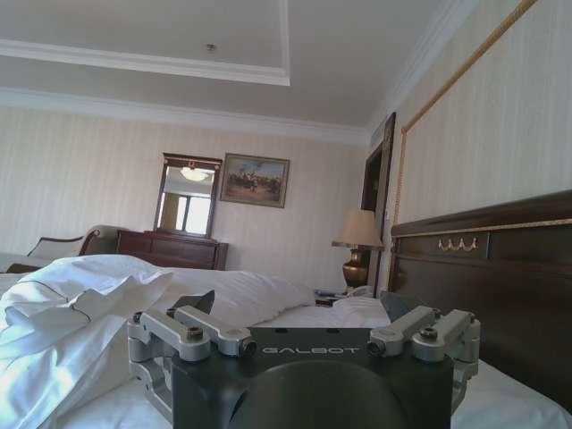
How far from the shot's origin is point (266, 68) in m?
3.317

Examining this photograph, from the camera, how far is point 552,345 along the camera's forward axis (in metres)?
0.890

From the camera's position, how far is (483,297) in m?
1.242

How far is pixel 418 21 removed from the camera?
88.28 inches

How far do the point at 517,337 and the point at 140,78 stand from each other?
150.84 inches

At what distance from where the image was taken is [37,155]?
4.366 m

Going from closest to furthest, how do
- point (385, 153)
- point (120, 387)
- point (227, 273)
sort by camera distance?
1. point (120, 387)
2. point (227, 273)
3. point (385, 153)

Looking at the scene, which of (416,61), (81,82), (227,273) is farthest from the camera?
(81,82)

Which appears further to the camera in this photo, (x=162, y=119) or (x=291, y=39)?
(x=162, y=119)

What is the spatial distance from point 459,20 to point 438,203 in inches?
40.14

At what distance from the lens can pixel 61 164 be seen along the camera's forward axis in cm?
434.9

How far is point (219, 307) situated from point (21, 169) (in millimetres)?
4412

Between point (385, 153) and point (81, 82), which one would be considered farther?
point (81, 82)

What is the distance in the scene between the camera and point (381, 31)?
239.4 cm

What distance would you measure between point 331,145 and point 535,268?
3.444m

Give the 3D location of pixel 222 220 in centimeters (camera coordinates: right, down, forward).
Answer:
(-71.7, 3.7, 424.4)

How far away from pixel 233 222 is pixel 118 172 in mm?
1576

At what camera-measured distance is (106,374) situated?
72.6cm

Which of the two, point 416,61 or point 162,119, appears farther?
point 162,119

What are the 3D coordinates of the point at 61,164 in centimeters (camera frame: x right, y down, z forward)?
(-277.0, -66.9, 435.0)

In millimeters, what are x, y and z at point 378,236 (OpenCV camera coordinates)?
(782, 156, 2851)

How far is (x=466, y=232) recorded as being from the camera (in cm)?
140.8

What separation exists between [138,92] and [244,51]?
62.94 inches
